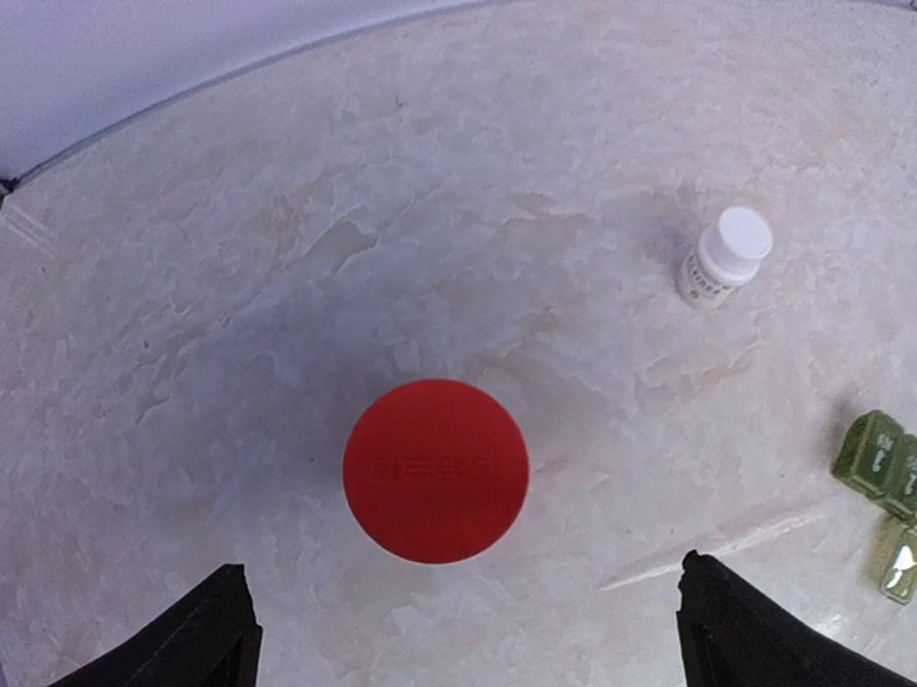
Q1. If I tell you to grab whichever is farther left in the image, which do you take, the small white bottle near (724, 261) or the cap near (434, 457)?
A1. the cap

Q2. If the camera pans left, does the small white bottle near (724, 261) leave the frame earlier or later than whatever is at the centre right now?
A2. earlier

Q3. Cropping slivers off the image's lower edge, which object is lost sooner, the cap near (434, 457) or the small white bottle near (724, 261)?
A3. the cap

